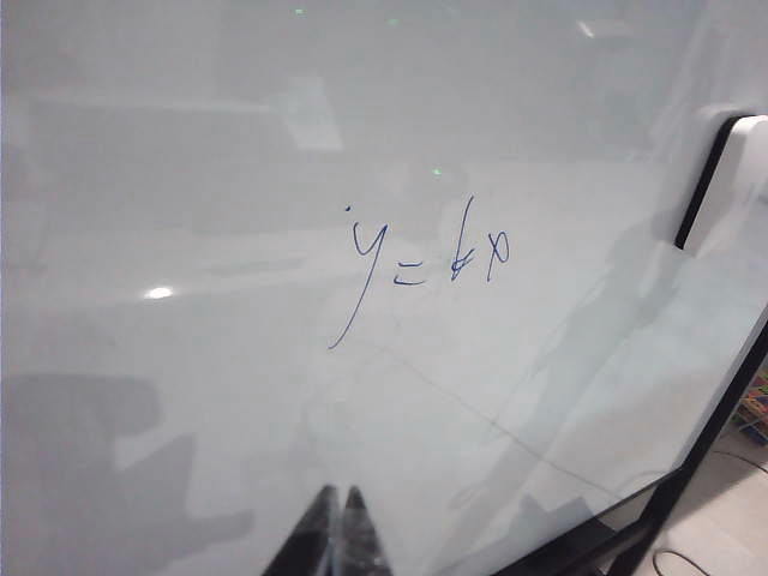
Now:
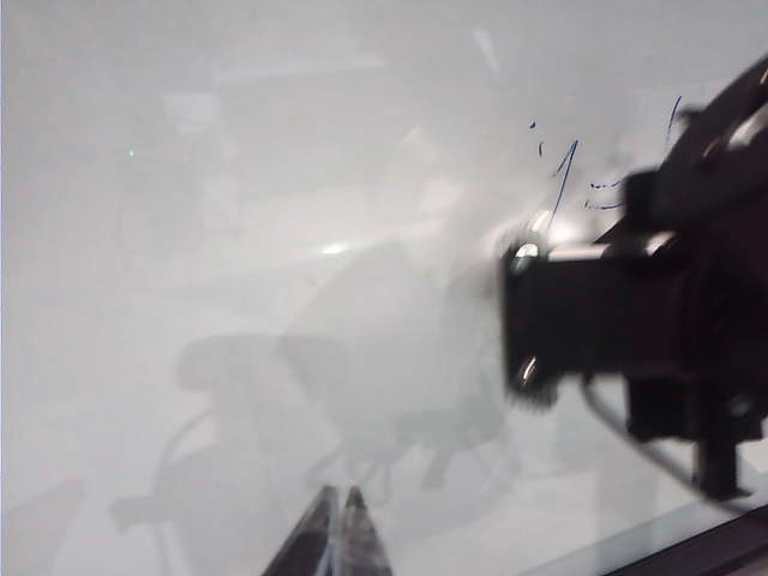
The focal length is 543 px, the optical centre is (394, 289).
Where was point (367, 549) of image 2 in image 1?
on the gripper
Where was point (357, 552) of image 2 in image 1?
on the gripper
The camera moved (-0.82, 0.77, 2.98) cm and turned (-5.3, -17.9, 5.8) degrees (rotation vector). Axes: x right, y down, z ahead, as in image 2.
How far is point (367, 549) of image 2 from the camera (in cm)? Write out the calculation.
In image 1: it moves with the camera, so can't triangulate
Depth ≈ 8.1 cm
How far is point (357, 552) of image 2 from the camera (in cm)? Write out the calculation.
In image 1: it moves with the camera, so can't triangulate
Depth ≈ 8.0 cm
